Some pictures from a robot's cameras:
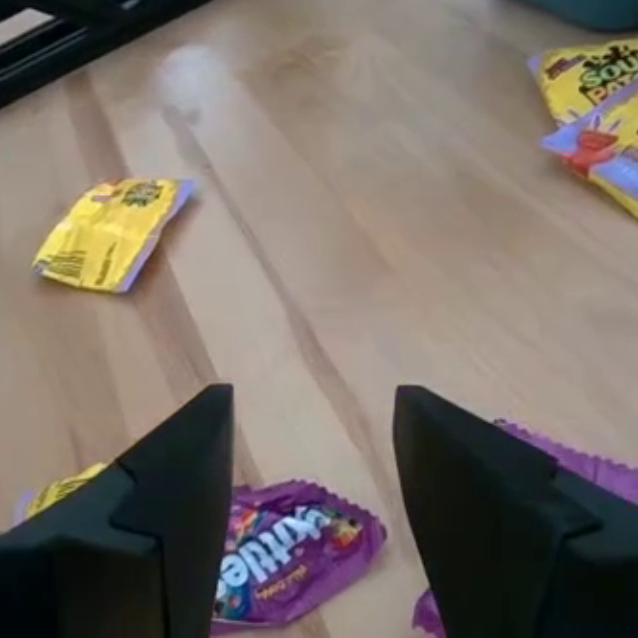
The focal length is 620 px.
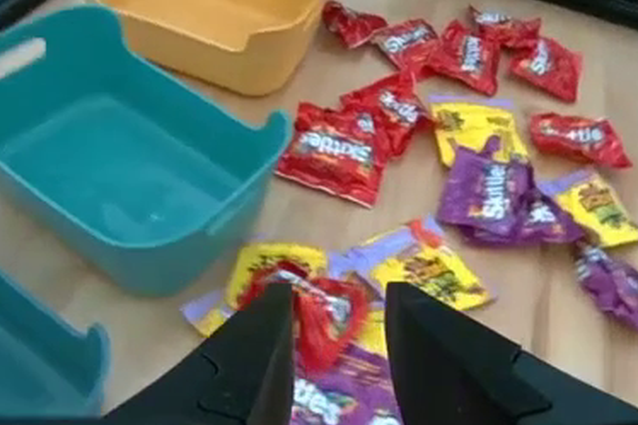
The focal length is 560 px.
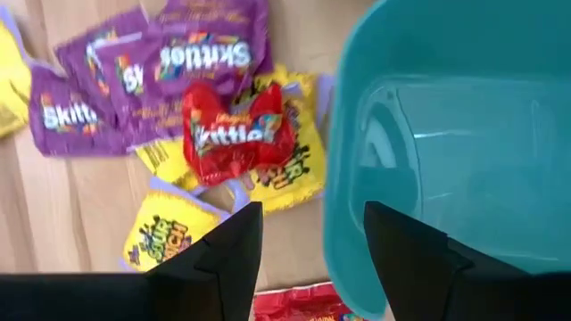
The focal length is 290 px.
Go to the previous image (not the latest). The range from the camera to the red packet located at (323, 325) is 30.5 centimeters.
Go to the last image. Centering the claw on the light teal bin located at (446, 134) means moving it 9.4 centimeters right and 0.8 centimeters up.
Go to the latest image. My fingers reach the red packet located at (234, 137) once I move 3.9 centimeters left, 1.2 centimeters up and 6.2 centimeters forward.
